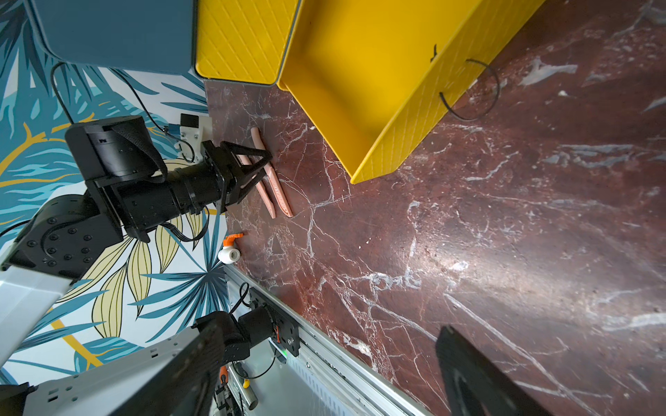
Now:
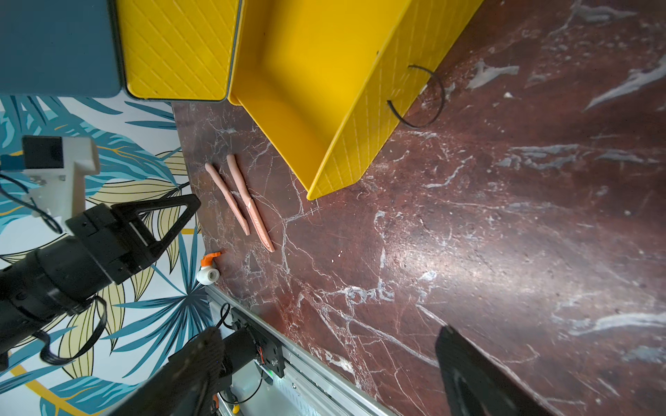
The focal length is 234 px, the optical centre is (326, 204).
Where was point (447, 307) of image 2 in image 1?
[476, 297]
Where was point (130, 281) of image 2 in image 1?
[157, 253]
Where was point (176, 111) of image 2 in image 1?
[209, 95]
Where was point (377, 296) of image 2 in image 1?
[403, 283]
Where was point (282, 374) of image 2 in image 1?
[297, 354]
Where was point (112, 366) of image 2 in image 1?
[137, 331]
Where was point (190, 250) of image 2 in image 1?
[213, 230]
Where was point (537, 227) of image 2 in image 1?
[580, 224]
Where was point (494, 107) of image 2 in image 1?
[547, 105]
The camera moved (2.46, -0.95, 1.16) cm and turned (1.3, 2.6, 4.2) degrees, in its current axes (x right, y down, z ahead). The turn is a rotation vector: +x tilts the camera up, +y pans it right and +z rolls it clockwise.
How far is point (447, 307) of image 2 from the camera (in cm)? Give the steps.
Same point in image 1: (476, 297)
Lens distortion: small
Without the rotation = (476, 297) rotated by (-1.3, -2.6, -4.2) degrees = (469, 290)
Shift in x = 469 - 447 = 22 px
Pixels from centre = 469 - 326 = 143 px
Depth = (focal length · move right - pixels from centre · move ahead) / shift = (234 · 2.46 - 143 · 1.16) / 22 = (575.64 - 165.88) / 22 = 409.76 / 22 = 18.6 cm
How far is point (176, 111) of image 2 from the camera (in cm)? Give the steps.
Same point in image 1: (209, 95)
Lens distortion: small, but non-square pixels can throw off triangulation
Depth ≈ 55.9 cm
